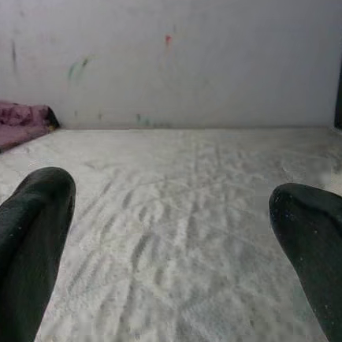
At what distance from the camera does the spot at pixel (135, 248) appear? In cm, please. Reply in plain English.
The distance from the camera to the spot at pixel (135, 248) is 51.7 centimetres.
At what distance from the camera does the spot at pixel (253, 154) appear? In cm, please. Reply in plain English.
The distance from the camera to the spot at pixel (253, 154) is 102.9 centimetres.
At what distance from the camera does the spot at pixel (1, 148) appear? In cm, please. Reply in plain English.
The distance from the camera to the spot at pixel (1, 148) is 113.7 centimetres.
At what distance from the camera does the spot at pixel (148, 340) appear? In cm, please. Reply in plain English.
The distance from the camera to the spot at pixel (148, 340) is 34.6 centimetres.
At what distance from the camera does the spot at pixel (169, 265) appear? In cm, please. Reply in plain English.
The distance from the camera to the spot at pixel (169, 265) is 47.5 centimetres.
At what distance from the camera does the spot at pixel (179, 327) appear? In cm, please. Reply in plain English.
The distance from the camera to the spot at pixel (179, 327) is 36.3 centimetres.
